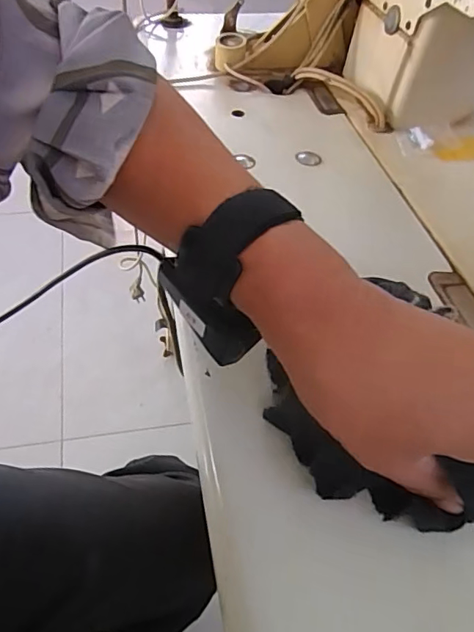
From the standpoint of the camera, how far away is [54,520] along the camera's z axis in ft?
1.574

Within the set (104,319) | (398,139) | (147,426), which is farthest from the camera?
(104,319)

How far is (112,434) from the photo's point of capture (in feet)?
3.741

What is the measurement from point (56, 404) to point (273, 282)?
41.89 inches

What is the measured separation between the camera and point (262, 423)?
0.308m

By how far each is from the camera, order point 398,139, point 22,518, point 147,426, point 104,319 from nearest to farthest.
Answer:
point 22,518 < point 398,139 < point 147,426 < point 104,319

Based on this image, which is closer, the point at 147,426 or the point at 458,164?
the point at 458,164

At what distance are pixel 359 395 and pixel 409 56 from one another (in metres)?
0.432

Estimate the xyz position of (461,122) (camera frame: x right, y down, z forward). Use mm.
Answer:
(248, -220, 575)

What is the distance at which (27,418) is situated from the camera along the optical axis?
3.731ft

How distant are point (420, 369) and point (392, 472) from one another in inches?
2.20

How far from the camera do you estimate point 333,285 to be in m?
0.234

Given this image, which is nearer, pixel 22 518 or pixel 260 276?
pixel 260 276

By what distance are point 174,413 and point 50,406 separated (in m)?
0.297

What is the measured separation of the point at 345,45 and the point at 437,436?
56.7 cm

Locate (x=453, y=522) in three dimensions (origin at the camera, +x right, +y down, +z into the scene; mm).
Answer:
(111, 108, 281)

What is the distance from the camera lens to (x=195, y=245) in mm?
240

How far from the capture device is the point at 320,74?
57.3 centimetres

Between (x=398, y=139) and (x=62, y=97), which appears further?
(x=398, y=139)

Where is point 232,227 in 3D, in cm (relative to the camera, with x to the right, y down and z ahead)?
(-0.4, -4.2, 22.9)

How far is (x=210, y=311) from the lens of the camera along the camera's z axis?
10.65 inches

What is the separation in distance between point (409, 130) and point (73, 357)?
0.971m

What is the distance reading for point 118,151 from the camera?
231mm
